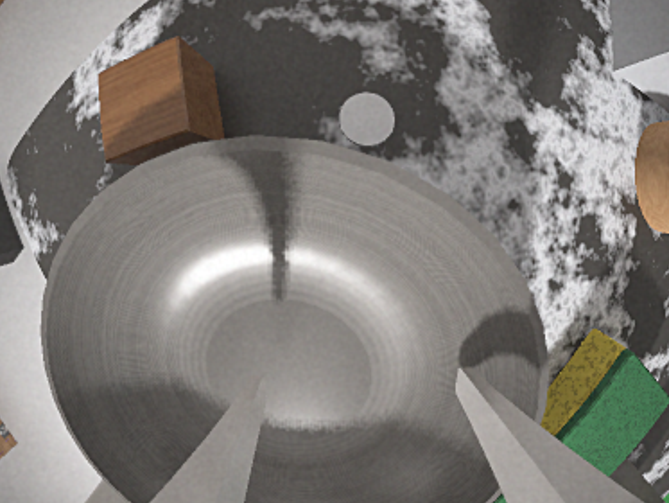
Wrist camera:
Let me know the depth of the block at (x=158, y=103).
Answer:
78 mm
What distance is the spot at (x=74, y=500) from the camera at?
Answer:
1137 mm
What distance is the sponge at (x=592, y=414) from the camera at?
Answer:
96 mm
I want to know how far the coin at (x=366, y=119) is from the camera.
Answer:
106 mm
So how far away from us is the bowl at (x=305, y=317) in this picture?
Answer:
117 mm
Out of the spot at (x=289, y=97) and the spot at (x=452, y=247), which is closer in?
Answer:
the spot at (x=452, y=247)
From the camera, how far is the spot at (x=31, y=212)?
Answer:
116 mm
Need depth of the spot at (x=169, y=281) from the camera.
Answer:
109 mm
